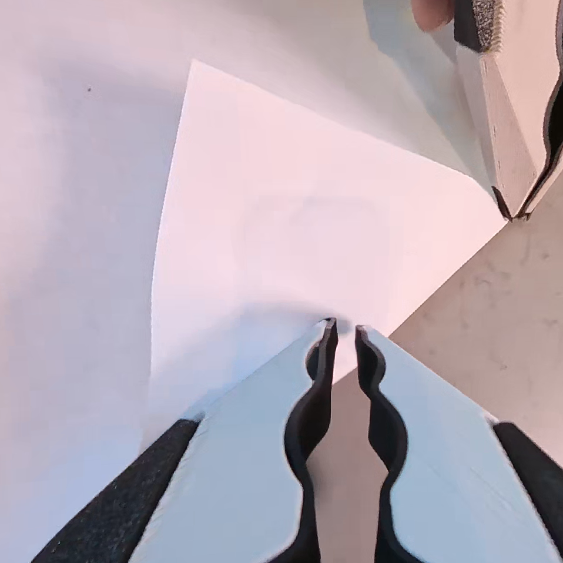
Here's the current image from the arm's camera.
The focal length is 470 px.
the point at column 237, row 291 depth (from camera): 6.5 inches
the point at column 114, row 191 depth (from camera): 6.8 inches
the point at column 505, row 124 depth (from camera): 5.7 inches
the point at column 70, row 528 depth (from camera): 2.9 inches
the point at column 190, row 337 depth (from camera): 6.3 inches
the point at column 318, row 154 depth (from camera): 7.1 inches
